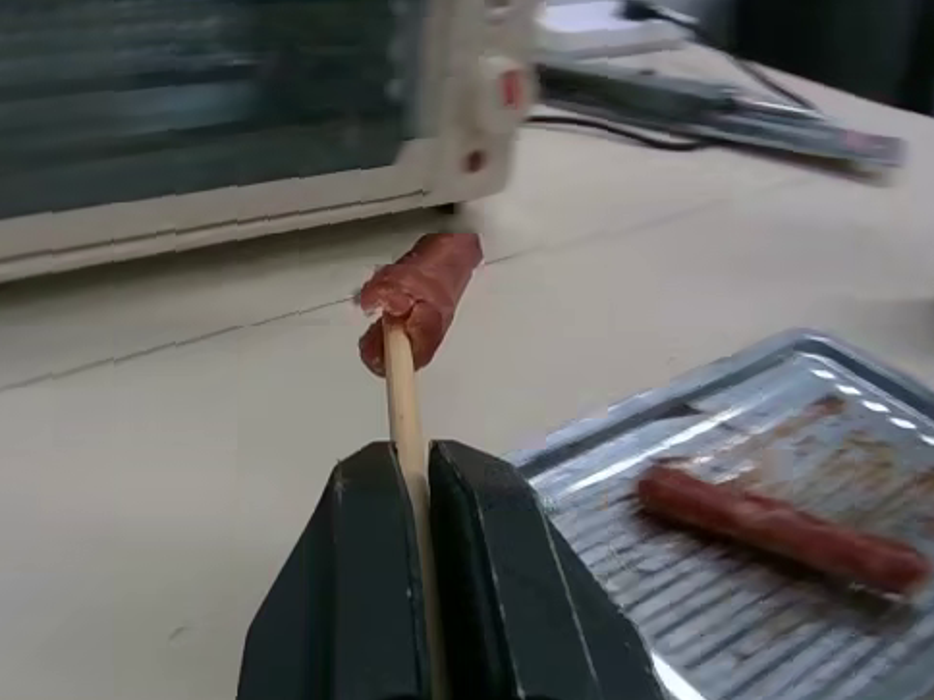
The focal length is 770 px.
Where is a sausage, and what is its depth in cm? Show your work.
Position in the image: (882, 564)
Edge pixels: (776, 553), (792, 505)
Span in pixels = √((792 - 776)² + (553 - 505)²) = 51 px
Physical span ≈ 1.7 cm
Depth = focal length · physical span / span in pixels = 770 · 1.7 / 51 = 25.7 cm
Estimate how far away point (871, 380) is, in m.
0.337
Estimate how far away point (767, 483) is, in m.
0.283
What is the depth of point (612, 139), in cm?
57.8
